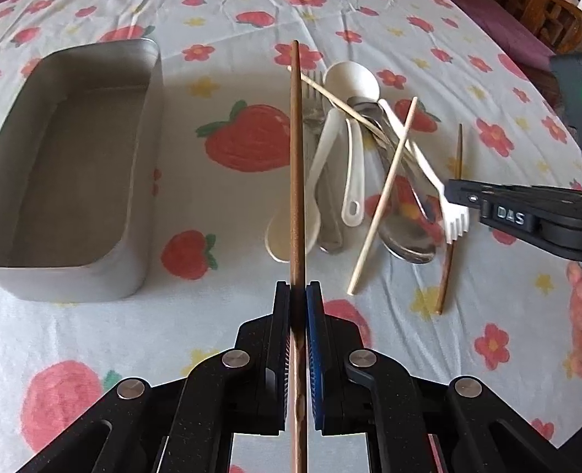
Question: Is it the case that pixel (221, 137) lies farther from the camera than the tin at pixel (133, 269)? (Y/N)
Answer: Y

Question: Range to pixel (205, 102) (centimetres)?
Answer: Around 28.0 cm.

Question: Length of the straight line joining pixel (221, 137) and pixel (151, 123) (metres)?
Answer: Just about 0.063 m.

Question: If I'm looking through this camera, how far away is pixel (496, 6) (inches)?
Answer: About 38.0 in.

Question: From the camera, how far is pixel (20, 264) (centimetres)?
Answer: Maybe 18.5 cm.

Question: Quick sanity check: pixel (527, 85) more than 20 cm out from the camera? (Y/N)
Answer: Y

